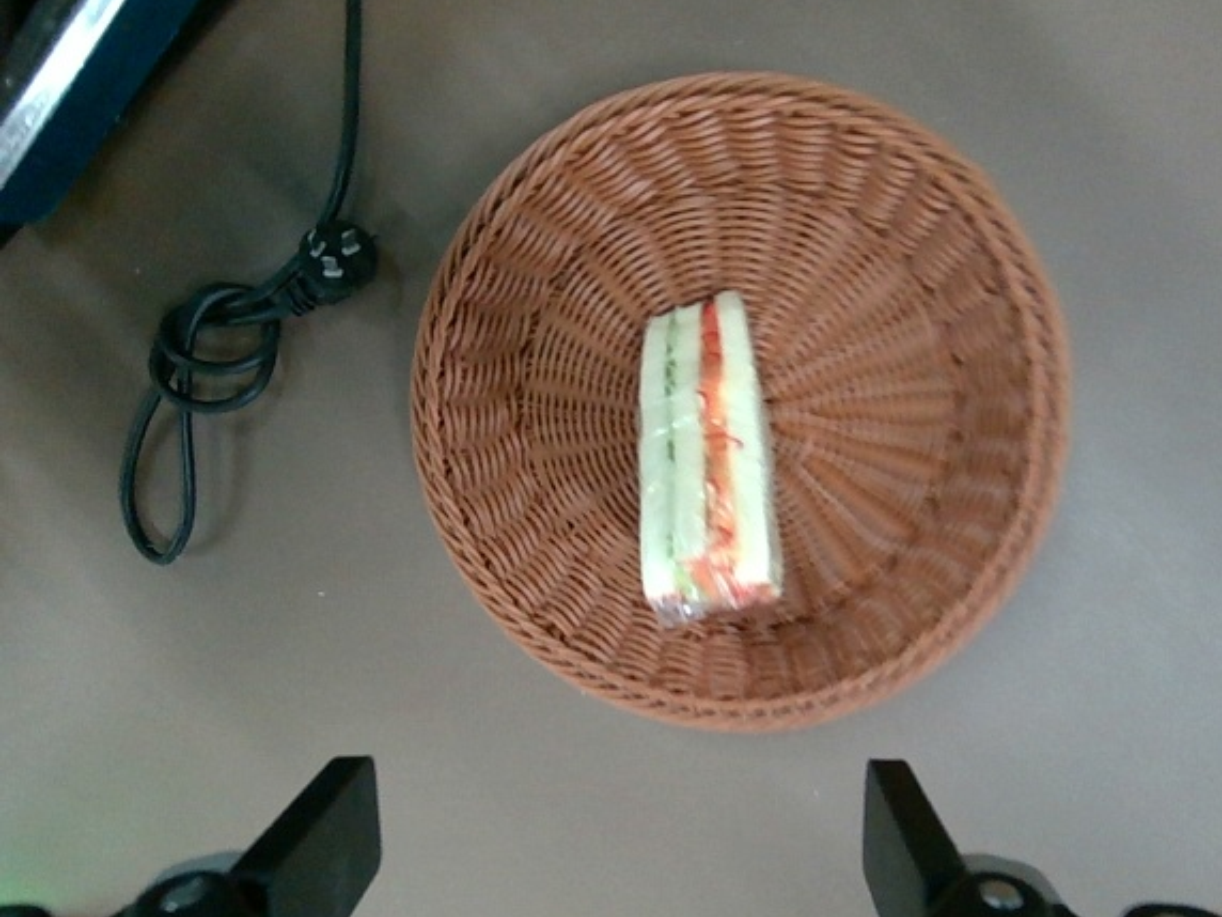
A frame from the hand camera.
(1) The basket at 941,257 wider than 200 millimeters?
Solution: yes
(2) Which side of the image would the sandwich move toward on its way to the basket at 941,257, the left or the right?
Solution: right
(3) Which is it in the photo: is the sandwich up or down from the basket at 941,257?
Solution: down
